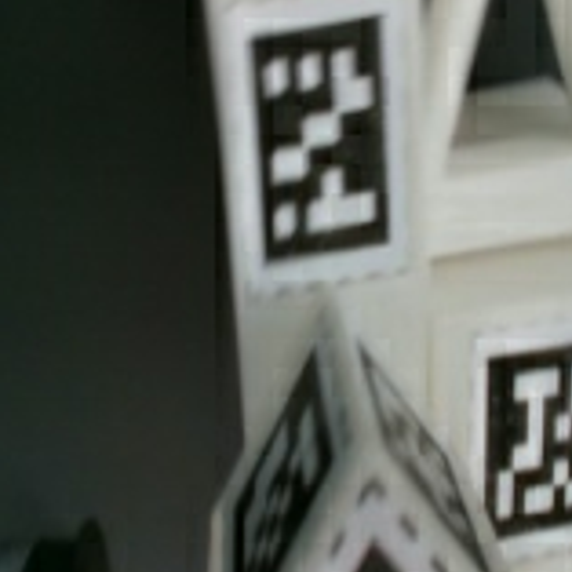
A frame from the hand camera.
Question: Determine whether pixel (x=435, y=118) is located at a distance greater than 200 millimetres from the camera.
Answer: nope

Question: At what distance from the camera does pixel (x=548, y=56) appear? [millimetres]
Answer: 183 millimetres

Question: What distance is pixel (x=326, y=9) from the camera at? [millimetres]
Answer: 82 millimetres

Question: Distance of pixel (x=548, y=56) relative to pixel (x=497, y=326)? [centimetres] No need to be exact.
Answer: 11 centimetres

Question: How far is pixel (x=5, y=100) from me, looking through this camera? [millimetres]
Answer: 179 millimetres

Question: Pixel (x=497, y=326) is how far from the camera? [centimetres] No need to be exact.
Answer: 9 centimetres

